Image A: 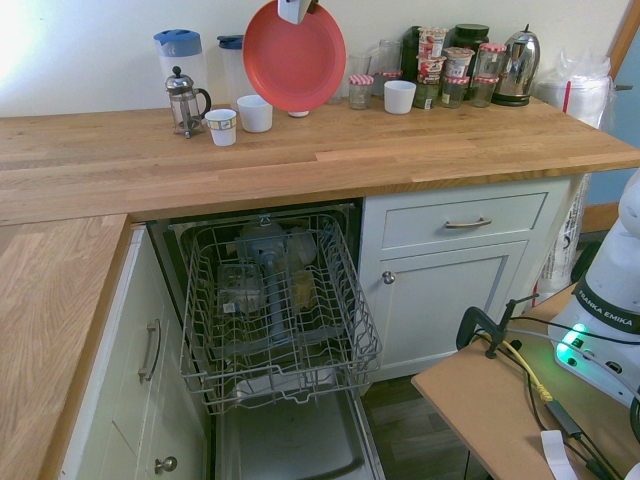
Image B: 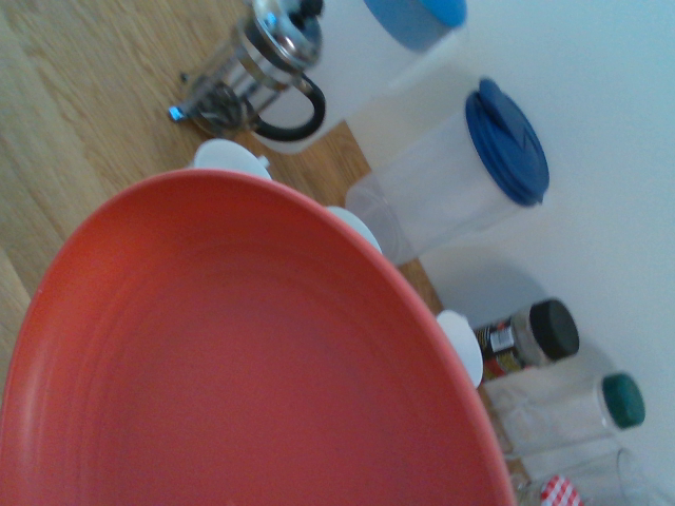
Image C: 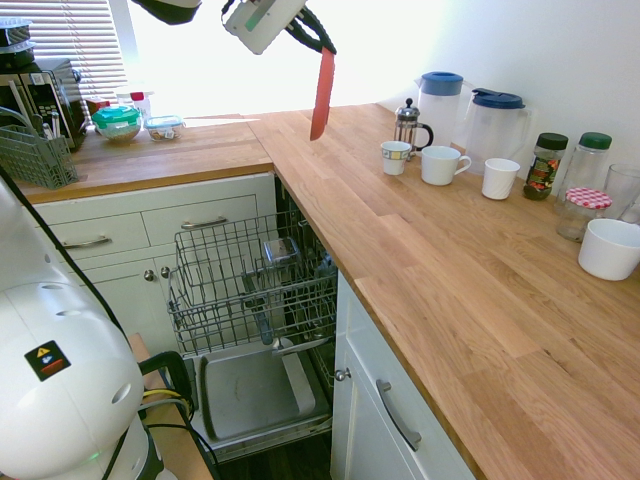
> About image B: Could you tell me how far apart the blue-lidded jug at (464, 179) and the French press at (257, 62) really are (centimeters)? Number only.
23.3
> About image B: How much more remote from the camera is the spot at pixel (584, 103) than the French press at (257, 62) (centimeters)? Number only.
11.0
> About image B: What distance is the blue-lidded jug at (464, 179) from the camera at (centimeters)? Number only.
64.3
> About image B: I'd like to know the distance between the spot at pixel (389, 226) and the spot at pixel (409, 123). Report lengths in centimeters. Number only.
15.9
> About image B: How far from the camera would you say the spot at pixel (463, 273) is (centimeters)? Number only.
81.1
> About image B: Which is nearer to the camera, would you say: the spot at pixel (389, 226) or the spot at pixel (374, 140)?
spot at pixel (389, 226)
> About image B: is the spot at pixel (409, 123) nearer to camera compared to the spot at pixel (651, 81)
No
